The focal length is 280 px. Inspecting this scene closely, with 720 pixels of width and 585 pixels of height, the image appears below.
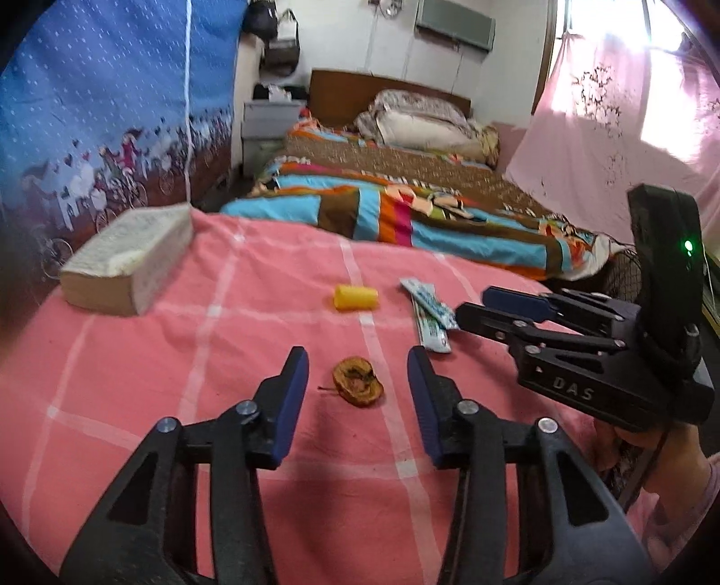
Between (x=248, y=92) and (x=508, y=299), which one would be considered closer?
(x=508, y=299)

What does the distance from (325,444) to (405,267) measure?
0.562ft

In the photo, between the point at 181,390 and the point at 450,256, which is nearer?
the point at 181,390

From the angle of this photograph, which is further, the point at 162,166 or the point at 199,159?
the point at 199,159

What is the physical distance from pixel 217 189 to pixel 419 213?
1.203m

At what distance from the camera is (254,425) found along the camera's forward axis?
71mm

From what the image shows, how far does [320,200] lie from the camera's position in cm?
49.0

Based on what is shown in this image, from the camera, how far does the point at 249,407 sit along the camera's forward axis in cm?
7.5

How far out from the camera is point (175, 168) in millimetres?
784

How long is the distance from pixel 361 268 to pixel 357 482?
0.168 m

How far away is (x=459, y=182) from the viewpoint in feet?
3.663

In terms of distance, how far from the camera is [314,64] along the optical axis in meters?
1.744

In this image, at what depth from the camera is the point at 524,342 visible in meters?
0.117

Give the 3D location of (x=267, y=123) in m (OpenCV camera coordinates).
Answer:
(-0.622, -1.156, 1.642)

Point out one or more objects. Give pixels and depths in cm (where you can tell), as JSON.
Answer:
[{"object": "yellow cap", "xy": [356, 298], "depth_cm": 18.8}, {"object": "tissue pack", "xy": [128, 263], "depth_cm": 14.2}, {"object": "browned apple core", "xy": [357, 381], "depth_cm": 14.0}, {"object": "pink checked worktop", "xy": [134, 428]}]

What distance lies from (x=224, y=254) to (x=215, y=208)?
4.363 feet

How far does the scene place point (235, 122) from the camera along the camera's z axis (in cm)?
146.2

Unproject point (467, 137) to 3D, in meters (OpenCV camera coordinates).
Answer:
(0.821, -1.093, 1.691)
